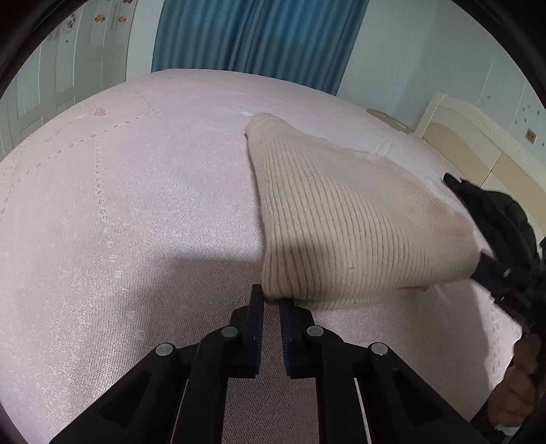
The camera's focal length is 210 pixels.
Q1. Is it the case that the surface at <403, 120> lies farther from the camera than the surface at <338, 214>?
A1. Yep

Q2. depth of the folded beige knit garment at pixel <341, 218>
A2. Approximately 13 centimetres

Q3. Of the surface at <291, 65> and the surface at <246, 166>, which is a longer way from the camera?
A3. The surface at <291, 65>

